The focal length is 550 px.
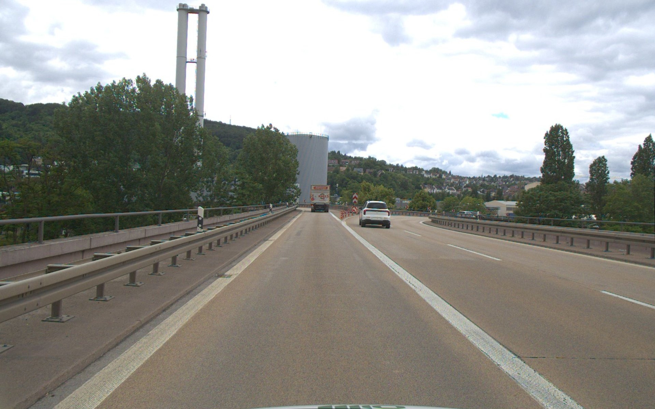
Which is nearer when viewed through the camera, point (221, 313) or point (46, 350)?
point (46, 350)

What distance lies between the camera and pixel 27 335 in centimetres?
564

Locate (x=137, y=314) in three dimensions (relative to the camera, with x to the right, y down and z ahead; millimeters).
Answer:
(-2483, 1371, 7020)

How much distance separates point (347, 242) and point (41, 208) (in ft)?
209

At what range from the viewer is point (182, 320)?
703 centimetres

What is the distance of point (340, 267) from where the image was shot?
1332 cm

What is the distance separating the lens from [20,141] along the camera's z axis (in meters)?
74.7

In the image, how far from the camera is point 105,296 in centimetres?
768

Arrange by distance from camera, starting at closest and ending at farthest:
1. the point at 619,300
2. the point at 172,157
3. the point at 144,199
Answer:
the point at 619,300
the point at 144,199
the point at 172,157

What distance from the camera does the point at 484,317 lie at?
7581mm

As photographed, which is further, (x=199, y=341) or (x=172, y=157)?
(x=172, y=157)

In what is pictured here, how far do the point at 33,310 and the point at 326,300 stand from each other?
462cm

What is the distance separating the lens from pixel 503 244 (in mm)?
23413

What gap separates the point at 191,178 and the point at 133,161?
8278 mm

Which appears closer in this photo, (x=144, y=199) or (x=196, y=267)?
(x=196, y=267)

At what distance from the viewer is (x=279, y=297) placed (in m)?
9.04

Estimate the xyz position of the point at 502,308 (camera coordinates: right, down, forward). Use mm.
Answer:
(2537, 1531, 8230)

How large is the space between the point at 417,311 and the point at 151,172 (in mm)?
70391

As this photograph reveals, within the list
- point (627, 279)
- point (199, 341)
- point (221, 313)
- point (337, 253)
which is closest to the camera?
point (199, 341)

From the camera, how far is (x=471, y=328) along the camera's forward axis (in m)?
6.88

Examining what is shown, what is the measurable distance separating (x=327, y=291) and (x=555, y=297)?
12.8 feet

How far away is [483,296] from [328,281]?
3074mm

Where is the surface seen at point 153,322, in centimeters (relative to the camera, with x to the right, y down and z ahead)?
(-223, 144, 686)
